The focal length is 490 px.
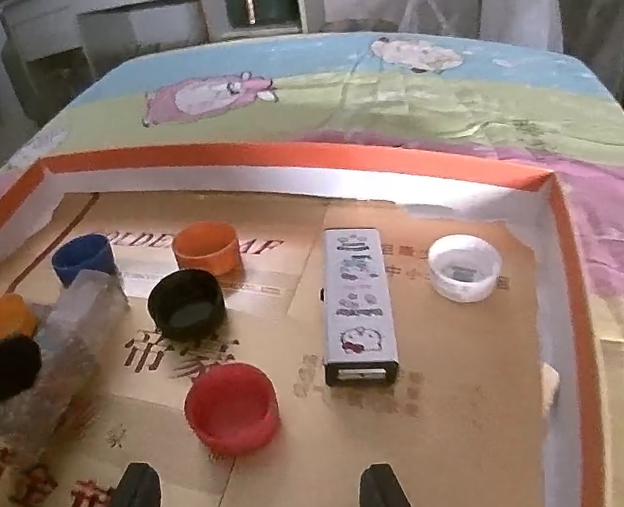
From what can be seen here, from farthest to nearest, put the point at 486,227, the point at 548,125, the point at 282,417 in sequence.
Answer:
1. the point at 548,125
2. the point at 486,227
3. the point at 282,417

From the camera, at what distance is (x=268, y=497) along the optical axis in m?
0.138

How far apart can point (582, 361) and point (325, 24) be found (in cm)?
189.2

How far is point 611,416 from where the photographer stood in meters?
0.150

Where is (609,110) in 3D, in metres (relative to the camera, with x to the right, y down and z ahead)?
(0.256, -0.135, 0.352)

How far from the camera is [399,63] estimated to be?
0.416 metres

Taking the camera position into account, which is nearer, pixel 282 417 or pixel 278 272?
pixel 282 417

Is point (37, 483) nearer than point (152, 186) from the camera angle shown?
Yes

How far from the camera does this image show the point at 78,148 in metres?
0.358

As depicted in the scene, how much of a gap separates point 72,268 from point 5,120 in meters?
2.851

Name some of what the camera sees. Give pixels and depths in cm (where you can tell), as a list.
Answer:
- red cap [231, 412]: 15.2 cm
- clear box [72, 353]

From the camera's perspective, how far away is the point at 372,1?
5.830 ft

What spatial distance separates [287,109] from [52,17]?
170.2 cm

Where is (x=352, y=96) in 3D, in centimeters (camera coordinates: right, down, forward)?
(3.3, -12.1, 35.9)

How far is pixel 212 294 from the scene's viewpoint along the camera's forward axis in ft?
0.618

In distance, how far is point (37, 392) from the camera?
151 millimetres

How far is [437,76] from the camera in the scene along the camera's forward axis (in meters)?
0.391

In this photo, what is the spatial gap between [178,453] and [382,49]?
418mm
